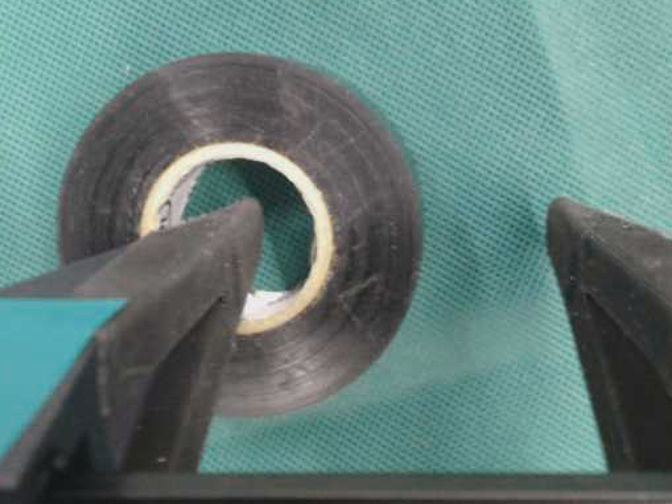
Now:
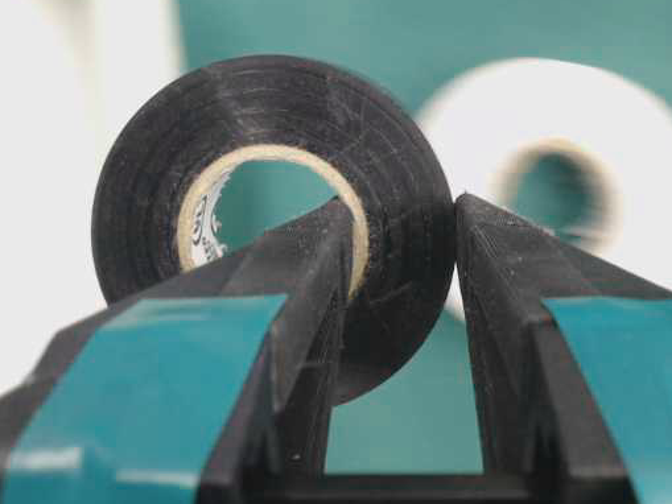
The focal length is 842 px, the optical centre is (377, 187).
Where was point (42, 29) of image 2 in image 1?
out of view
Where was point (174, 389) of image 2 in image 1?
moved
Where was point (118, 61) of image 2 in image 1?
out of view
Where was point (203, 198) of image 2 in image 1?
moved
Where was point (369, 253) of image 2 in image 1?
moved
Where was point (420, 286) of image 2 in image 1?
moved
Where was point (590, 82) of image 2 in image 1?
out of view
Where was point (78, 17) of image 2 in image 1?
out of view
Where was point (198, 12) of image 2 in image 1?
out of view
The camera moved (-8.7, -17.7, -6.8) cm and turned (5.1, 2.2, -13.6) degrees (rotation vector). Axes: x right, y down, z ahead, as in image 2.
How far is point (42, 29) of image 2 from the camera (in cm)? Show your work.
In image 1: out of view, so can't triangulate
Estimated depth ≈ 24.3 cm
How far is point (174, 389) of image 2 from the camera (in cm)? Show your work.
In image 1: it moved, so can't triangulate
Estimated depth ≈ 7.3 cm
